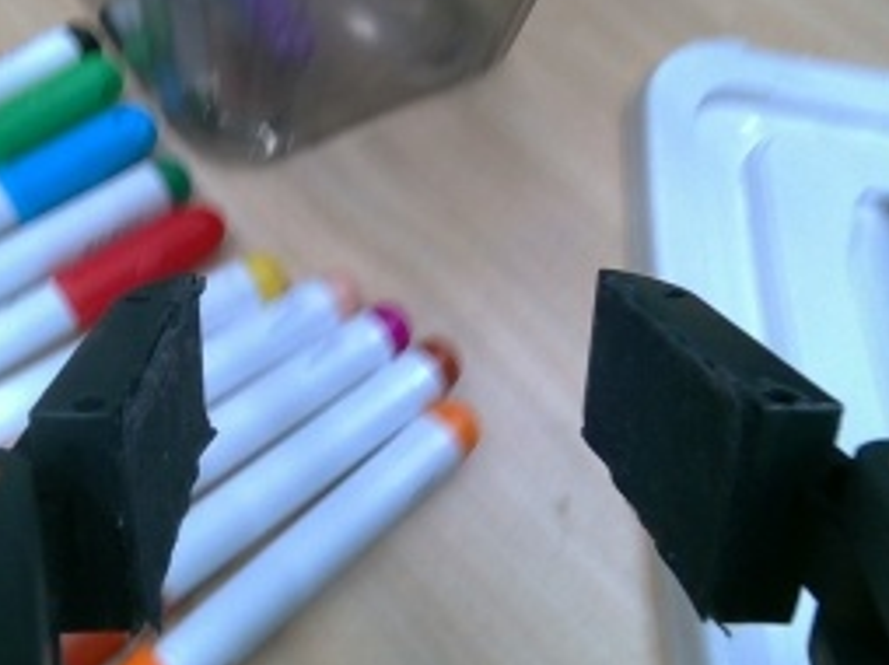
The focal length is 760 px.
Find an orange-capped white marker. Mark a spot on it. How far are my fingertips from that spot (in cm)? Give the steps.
Where the fingertips would meet: pixel (394, 318), depth ≈ 11.2 cm
Orange-capped white marker: pixel (225, 621), depth ≈ 15.9 cm
Forward = object depth - fingertip depth = 15.9 - 11.2 = 4.7 cm
Right of the fingertips ≈ -3.2 cm
Down from the fingertips ≈ 6.6 cm
Straight-line distance = sqrt(forward^2 + right^2 + down^2) = sqrt(4.7^2 + (-3.2)^2 + 6.6^2) = 8.7 cm
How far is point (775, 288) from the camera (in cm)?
21.8
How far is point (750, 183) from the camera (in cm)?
23.7
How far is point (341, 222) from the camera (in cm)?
22.4
